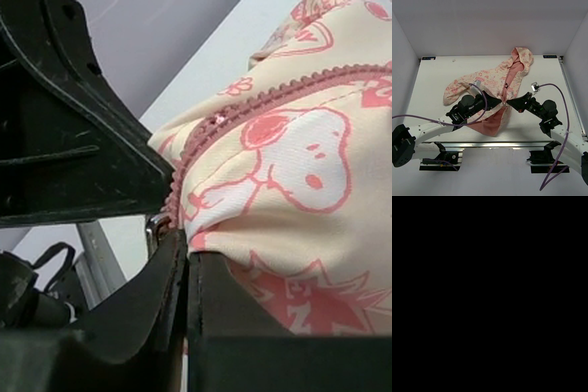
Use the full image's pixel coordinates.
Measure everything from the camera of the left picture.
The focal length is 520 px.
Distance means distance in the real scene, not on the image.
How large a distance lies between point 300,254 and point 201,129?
0.163 ft

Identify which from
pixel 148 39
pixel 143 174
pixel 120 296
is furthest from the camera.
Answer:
pixel 148 39

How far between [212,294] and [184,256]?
2.7 centimetres

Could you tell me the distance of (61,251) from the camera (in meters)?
0.726

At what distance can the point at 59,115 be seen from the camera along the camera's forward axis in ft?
0.637

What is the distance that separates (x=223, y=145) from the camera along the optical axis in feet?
0.474

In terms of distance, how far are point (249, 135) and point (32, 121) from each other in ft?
0.317

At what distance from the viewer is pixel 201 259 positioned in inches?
4.73

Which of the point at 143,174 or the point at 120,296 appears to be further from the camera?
the point at 143,174

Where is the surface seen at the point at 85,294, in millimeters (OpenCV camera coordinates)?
(-128, 114, 616)

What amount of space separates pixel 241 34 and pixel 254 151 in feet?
2.058

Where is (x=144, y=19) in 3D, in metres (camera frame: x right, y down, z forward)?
(-0.078, -0.270, 0.793)

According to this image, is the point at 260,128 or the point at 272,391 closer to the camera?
the point at 272,391

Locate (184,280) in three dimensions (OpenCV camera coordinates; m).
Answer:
(-0.002, 0.018, 0.110)

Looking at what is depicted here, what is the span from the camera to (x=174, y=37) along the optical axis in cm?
81.9

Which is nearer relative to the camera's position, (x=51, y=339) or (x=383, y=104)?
(x=51, y=339)

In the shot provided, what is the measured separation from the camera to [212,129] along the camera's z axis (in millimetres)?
150

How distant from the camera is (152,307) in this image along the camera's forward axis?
90mm

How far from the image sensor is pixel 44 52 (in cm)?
20.6

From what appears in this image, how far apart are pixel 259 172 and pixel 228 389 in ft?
0.335

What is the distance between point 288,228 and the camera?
0.418ft

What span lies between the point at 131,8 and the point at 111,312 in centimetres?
75.9

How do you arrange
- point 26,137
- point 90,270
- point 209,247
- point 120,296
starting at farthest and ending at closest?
1. point 90,270
2. point 26,137
3. point 209,247
4. point 120,296
